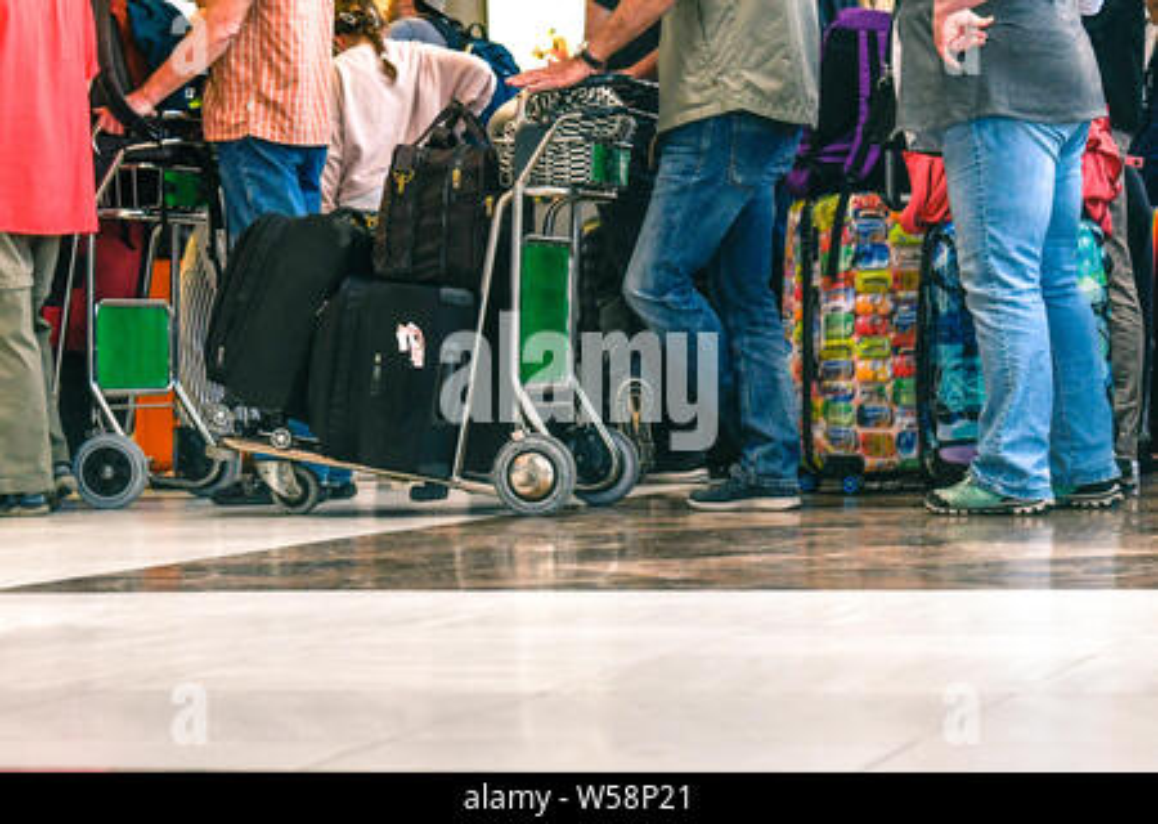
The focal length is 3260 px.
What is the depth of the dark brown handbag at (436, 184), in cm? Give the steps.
Edge pixels: (461, 103), (421, 284)
Real span ≈ 39.2 cm
Span in pixels = √((461 - 421)² + (284 - 103)²) = 185 px
Distance = focal length · real span / span in pixels = 3260 · 39.2 / 185 = 690.8 cm
